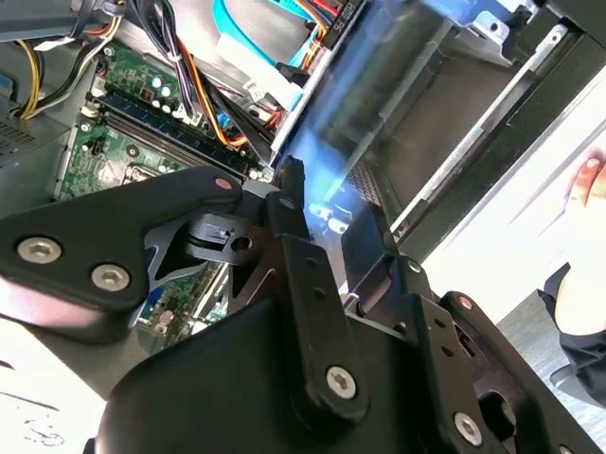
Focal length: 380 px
In this image, the depth of the surface at (113, 101) is roughly three hundred eight millimetres.
From the camera's viewpoint, the closer of the surface at (443, 332) and the surface at (427, 194) is the surface at (443, 332).
Measured from the camera, the surface at (174, 41) is two hundred forty-five millimetres away.
The camera sees the surface at (231, 42) at a depth of one hundred thirty-four millimetres.
The real-world distance between the surface at (231, 42) and the surface at (174, 41) is approximately one hundred thirty-seven millimetres.
The camera is separated from the surface at (582, 61) by one hundred sixty millimetres.
